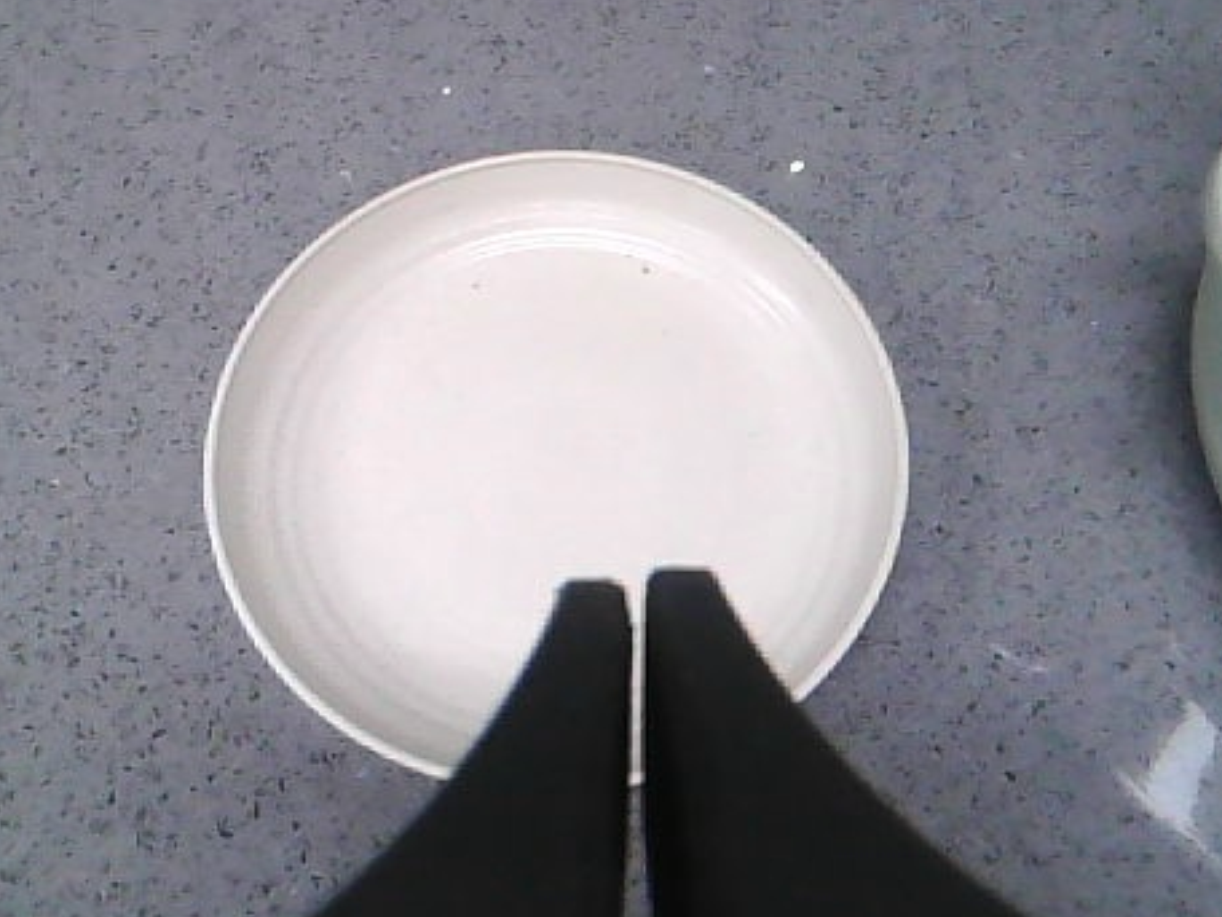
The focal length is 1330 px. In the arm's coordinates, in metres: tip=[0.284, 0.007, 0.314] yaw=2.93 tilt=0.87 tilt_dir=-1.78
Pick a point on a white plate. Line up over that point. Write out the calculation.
White plate: at (545, 371)
Where the gripper would land: (605, 912)
Offset right in the picture ≈ -0.020 m
Offset up in the picture ≈ 0.149 m
Picture right, in the arm's axes = (cos(yaw), sin(yaw)) = (cos(2.93), sin(2.93)) = (-0.978, 0.210)
Picture up, in the arm's axes = (-sin(yaw), cos(yaw)) = (-0.210, -0.978)
Move = offset right × picture right + offset up × picture up = -0.020 × (-0.978, 0.210) + 0.149 × (-0.210, -0.978) = (-0.012, -0.150) m
Goal = tip + move = (0.284, 0.007) + (-0.012, -0.150) = (0.272, -0.143) m
Length of the move = √((-0.012)² + (-0.150)²) = 0.150 m
Lined up before moving (within 0.02 m)? 0.150 ≥ 0.02, so no
